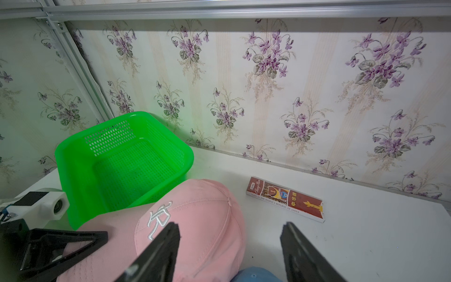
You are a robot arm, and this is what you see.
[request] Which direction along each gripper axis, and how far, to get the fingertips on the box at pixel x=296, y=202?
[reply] 17.3 cm right, then 22.0 cm down, then 22.9 cm forward.
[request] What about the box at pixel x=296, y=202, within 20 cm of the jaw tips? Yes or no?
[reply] No.
